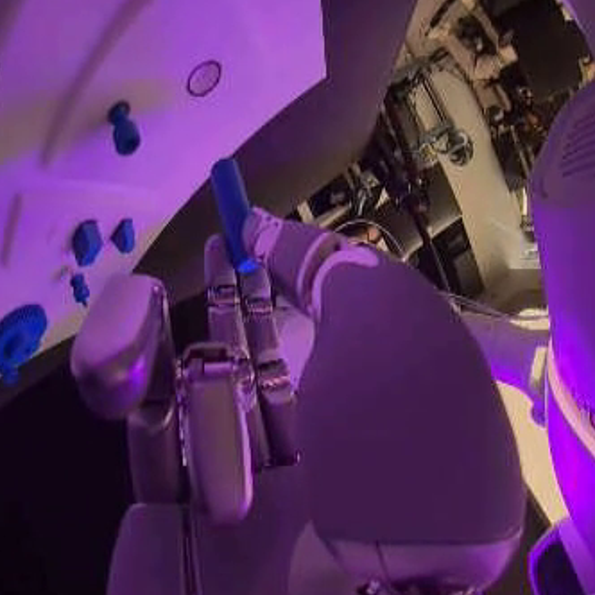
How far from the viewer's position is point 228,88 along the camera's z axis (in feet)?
0.46

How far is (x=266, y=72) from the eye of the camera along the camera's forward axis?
150 mm

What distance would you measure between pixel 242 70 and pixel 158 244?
208mm

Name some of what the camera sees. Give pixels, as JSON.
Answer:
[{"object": "peg", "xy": [232, 210]}]

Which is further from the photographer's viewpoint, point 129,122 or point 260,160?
point 260,160

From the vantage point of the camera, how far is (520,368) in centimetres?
28.2

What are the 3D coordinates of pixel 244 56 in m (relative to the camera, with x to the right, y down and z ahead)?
(-0.035, -0.122, 0.124)

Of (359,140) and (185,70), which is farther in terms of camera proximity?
(359,140)

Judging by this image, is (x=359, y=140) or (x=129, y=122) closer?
(x=129, y=122)

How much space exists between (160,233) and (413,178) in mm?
552

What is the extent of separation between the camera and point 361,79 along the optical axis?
0.775ft

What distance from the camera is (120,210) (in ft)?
0.53

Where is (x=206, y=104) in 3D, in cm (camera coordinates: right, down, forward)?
(-6.2, -10.5, 13.9)

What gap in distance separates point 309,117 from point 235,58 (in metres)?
0.16

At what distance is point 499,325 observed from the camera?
32.6cm

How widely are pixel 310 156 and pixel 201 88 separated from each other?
0.943 ft

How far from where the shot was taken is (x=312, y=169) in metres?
0.46

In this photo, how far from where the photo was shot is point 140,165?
142 millimetres
